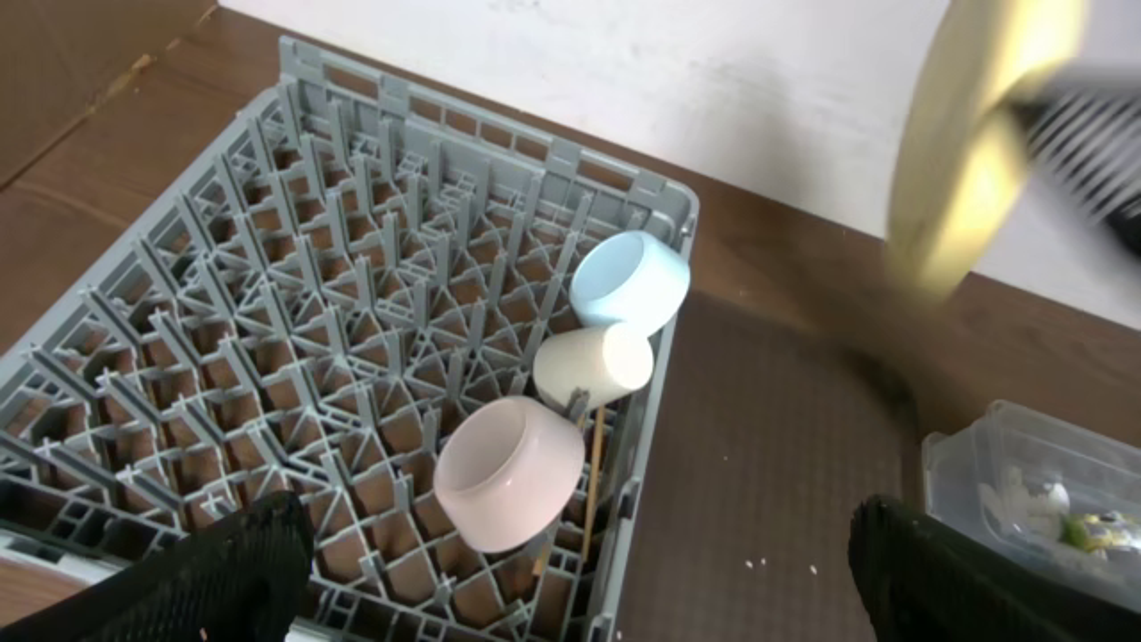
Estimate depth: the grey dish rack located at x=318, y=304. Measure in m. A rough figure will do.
Roughly 0.55 meters from the viewpoint.
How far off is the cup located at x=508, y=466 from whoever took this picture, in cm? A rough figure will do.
The depth is 40 centimeters.
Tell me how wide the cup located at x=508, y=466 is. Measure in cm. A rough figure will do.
Probably around 11 centimeters.
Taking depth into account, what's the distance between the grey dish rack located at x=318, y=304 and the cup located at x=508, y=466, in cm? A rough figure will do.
About 28 centimeters, straight-line.
